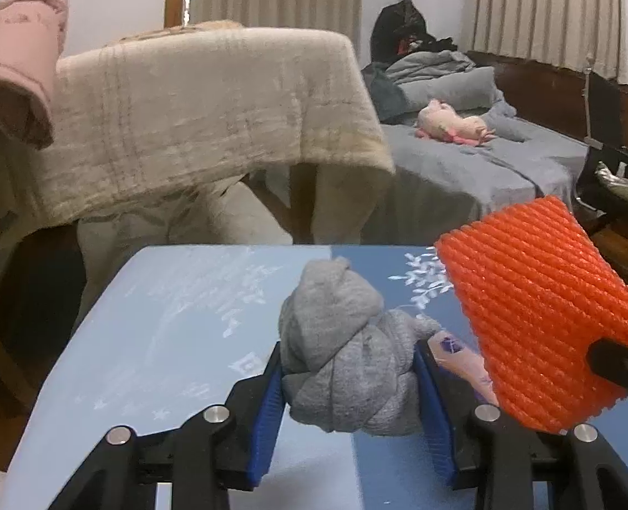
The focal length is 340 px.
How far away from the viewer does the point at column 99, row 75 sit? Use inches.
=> 16.0 in
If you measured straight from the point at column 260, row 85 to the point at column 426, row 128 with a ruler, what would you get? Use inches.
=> 34.8 in
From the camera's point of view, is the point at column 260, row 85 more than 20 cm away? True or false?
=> True
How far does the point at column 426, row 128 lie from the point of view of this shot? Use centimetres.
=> 122.4 cm
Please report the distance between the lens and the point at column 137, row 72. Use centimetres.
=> 43.8 cm
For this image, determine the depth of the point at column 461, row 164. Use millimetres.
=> 920 mm
